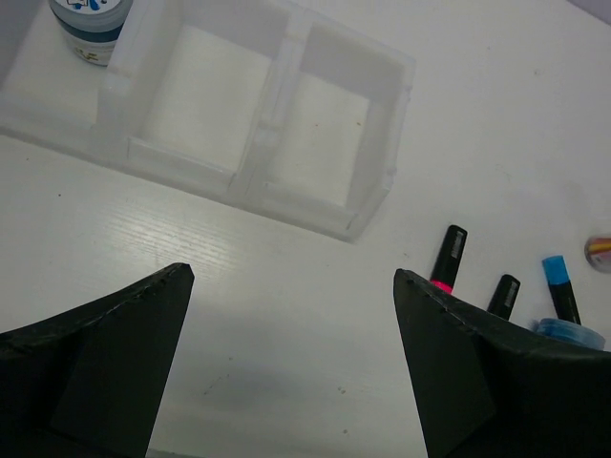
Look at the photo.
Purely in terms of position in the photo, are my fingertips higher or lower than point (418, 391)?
Higher.

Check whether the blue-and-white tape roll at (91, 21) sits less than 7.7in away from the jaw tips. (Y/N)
N.

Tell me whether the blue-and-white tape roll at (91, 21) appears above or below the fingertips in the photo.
Above.

